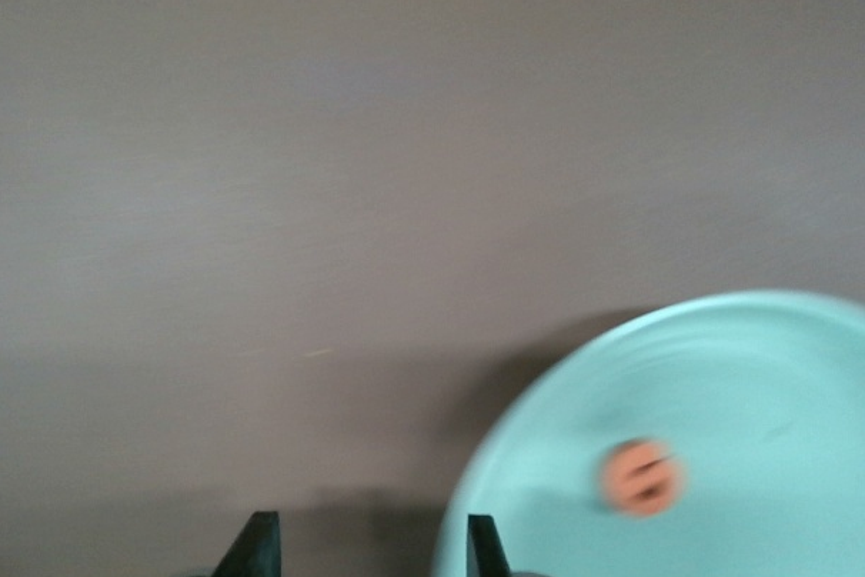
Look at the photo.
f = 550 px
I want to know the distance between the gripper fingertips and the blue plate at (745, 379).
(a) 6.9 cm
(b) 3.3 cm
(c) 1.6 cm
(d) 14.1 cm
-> d
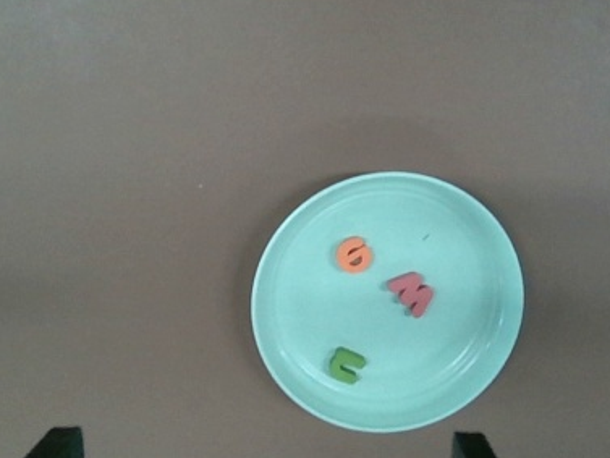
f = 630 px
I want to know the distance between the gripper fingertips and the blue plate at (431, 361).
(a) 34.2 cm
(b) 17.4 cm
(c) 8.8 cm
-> a
